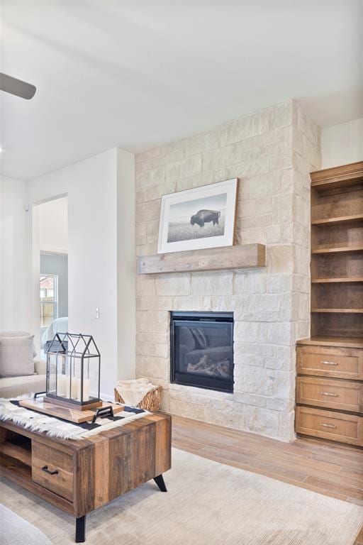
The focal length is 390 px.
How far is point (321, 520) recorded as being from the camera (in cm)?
204

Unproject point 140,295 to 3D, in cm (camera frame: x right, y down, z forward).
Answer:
(-46, 26, 435)

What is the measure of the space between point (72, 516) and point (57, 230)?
16.7 ft

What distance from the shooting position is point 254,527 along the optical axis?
6.45 feet

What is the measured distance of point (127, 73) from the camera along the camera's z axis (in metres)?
2.88

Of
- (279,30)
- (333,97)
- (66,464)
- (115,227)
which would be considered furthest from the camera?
(115,227)

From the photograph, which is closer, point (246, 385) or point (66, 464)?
point (66, 464)

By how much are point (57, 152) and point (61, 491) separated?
11.9ft

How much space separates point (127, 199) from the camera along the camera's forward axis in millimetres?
4375

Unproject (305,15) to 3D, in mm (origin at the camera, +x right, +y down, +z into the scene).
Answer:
(738, -1521, 2318)

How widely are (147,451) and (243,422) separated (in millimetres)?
1461

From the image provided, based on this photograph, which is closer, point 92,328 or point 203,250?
point 203,250

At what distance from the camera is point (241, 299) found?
349cm

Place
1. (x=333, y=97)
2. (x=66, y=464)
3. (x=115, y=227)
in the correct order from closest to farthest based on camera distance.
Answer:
1. (x=66, y=464)
2. (x=333, y=97)
3. (x=115, y=227)

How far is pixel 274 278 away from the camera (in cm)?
328

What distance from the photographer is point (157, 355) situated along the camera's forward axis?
414 centimetres

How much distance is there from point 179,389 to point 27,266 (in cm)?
305

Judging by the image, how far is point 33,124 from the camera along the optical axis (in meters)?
3.74

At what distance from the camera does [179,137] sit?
158 inches

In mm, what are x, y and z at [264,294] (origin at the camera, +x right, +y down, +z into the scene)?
(710, 190, 3330)

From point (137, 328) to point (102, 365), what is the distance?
55 centimetres

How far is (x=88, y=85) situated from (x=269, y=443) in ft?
10.4

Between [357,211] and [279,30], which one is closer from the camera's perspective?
[279,30]
